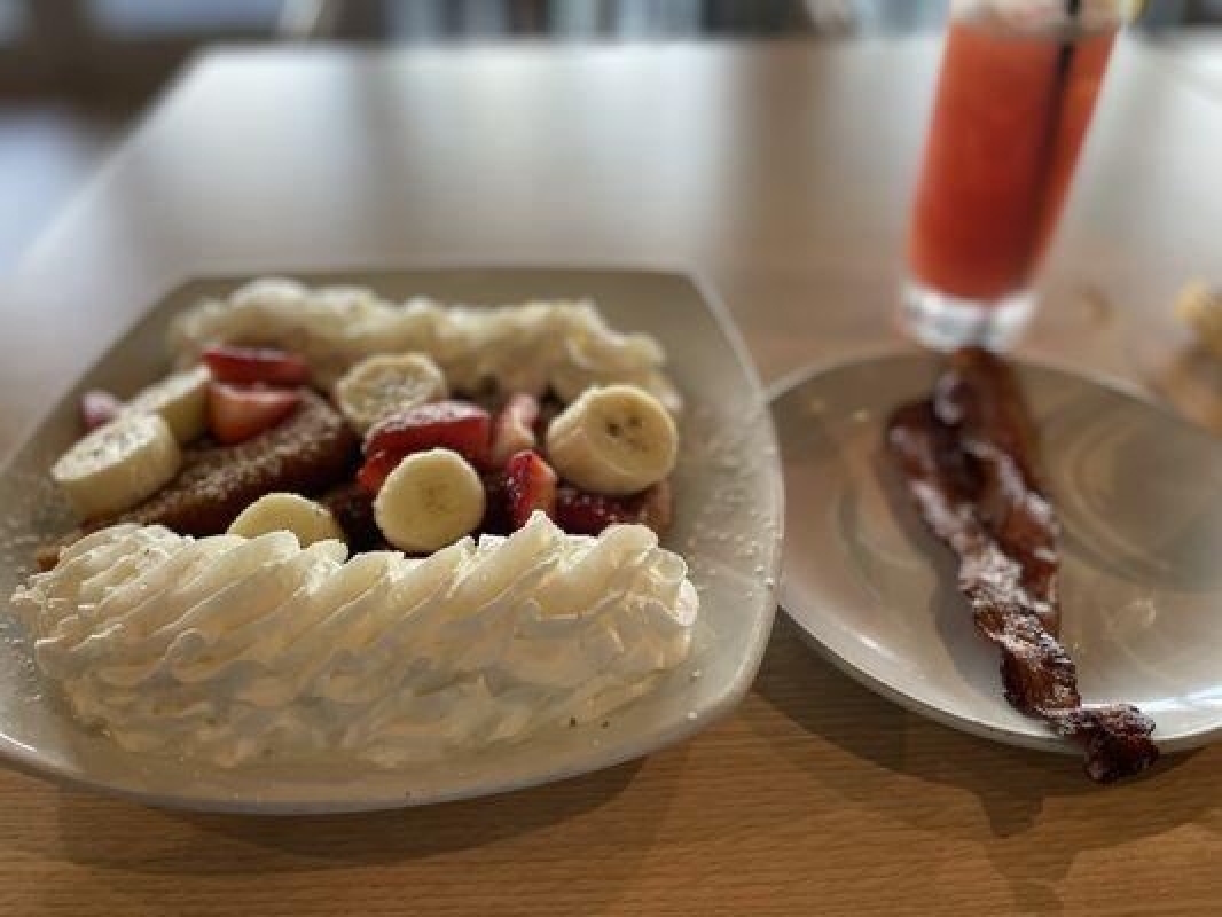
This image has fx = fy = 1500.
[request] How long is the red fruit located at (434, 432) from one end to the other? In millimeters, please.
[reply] 35 mm
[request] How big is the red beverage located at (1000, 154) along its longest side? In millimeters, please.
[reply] 93 mm
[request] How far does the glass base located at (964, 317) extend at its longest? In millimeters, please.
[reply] 47 mm
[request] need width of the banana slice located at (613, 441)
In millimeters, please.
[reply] 32 mm
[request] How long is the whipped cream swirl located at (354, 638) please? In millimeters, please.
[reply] 158 mm
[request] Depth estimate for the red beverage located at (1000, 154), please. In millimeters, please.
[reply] 500 mm
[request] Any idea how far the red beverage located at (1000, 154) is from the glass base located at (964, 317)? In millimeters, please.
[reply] 66 mm
